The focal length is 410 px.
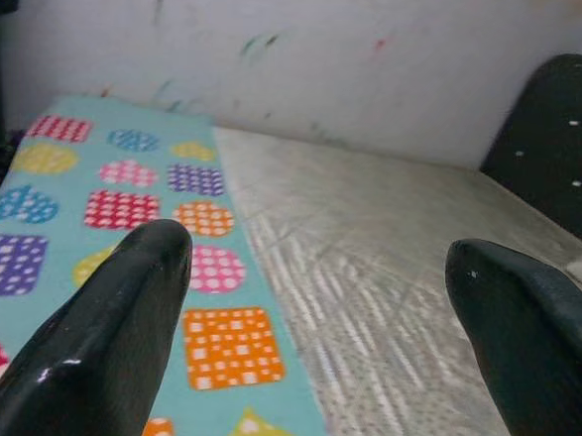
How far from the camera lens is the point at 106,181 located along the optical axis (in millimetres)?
849

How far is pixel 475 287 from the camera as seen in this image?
0.291 feet

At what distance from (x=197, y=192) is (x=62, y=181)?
0.884 feet

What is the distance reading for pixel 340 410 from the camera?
0.537 m

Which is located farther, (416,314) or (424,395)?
(416,314)

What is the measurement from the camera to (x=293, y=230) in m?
0.909

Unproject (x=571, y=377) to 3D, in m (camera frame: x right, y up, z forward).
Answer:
(0.043, -0.024, 0.061)

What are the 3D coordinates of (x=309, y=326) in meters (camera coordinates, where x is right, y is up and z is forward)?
(0.031, -0.178, 0.659)

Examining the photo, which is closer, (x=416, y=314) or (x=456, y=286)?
(x=456, y=286)

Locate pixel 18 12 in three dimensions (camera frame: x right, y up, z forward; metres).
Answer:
(-0.712, 0.537, 1.068)

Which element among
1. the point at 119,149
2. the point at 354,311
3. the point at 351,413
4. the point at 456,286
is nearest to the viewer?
the point at 456,286

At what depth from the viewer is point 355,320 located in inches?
27.64

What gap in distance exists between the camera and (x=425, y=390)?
0.609m

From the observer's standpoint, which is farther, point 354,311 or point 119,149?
point 119,149

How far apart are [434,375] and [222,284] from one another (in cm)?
37.5

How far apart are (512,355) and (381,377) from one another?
584 millimetres

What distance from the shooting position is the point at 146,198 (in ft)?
2.750

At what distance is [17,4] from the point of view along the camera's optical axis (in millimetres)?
894

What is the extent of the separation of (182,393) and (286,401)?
13.1cm

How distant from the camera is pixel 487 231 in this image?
48.85 inches

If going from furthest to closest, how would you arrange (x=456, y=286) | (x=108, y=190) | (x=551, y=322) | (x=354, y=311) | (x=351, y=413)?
(x=108, y=190), (x=354, y=311), (x=351, y=413), (x=456, y=286), (x=551, y=322)

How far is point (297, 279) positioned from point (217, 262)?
15.3 centimetres

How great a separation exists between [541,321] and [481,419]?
25.16 inches
